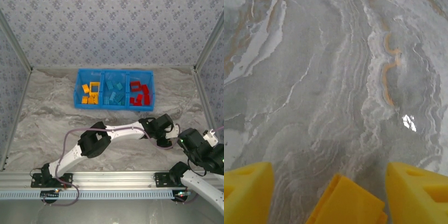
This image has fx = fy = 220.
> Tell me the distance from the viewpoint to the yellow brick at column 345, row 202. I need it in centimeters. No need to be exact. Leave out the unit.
8
